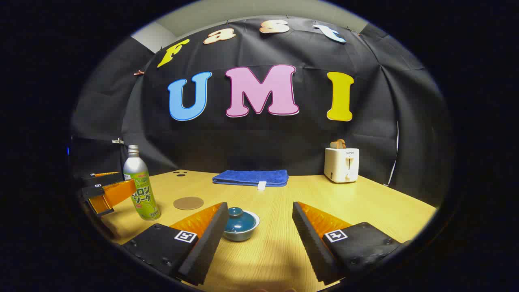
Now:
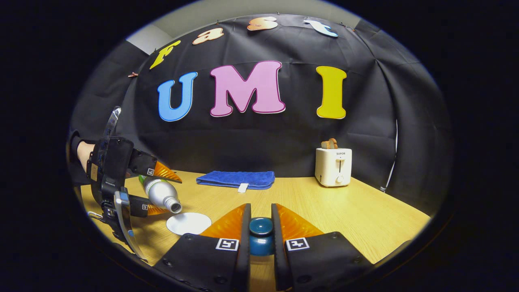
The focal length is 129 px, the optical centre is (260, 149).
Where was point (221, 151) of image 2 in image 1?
[235, 151]
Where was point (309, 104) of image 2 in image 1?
[320, 107]
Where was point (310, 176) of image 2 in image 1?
[319, 174]
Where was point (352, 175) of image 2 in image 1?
[359, 172]
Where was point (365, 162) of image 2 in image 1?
[370, 161]
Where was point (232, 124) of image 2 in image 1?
[248, 125]
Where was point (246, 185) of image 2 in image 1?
[264, 182]
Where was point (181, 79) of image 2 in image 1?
[193, 79]
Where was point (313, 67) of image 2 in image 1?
[324, 73]
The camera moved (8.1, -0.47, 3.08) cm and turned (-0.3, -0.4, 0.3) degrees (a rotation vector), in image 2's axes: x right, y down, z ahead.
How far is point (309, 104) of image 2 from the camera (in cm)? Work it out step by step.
Match in image 1: (320, 107)
Lens distortion: too large to triangulate
Depth by eye ≈ 56.6 cm
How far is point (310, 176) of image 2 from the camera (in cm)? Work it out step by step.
Match in image 1: (319, 174)
Lens distortion: too large to triangulate
Depth by eye ≈ 65.7 cm
